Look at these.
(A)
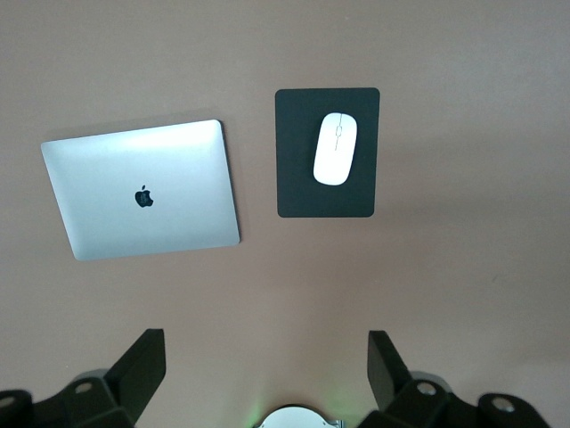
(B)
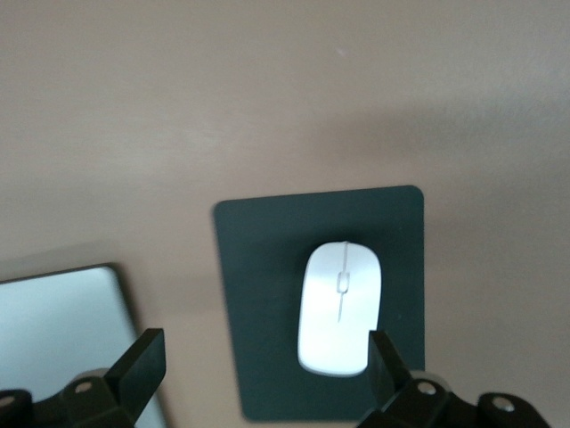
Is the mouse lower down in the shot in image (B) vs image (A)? yes
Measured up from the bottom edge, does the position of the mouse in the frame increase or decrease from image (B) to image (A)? increase
